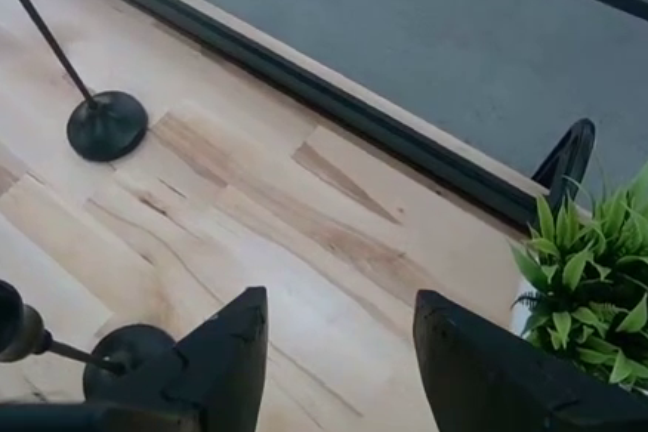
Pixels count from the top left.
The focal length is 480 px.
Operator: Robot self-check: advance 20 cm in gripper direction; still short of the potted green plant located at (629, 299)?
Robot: No
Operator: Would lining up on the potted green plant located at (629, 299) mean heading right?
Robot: Yes
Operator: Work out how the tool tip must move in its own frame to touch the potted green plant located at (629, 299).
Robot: Right: 13.7 cm, down: 4.9 cm and forward: 9.0 cm
